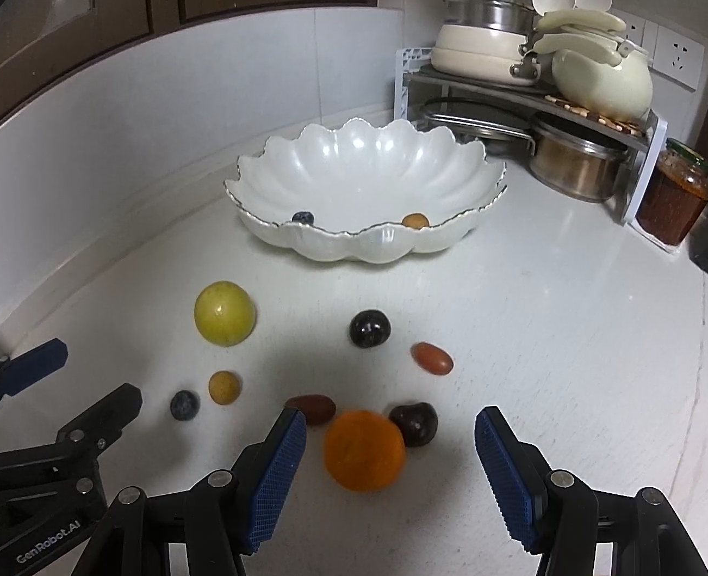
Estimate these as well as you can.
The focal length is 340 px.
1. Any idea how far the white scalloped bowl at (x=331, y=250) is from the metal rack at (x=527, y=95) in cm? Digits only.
36.6
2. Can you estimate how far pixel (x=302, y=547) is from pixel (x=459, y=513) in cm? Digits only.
9.1
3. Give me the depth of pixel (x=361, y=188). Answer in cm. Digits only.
39.7
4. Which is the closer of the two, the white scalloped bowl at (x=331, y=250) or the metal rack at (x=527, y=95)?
white scalloped bowl
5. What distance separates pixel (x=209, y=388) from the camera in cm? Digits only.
20.3
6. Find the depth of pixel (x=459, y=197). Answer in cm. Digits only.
34.7
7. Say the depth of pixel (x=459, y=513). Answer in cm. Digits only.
14.8
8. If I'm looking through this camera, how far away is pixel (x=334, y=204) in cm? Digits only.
37.1
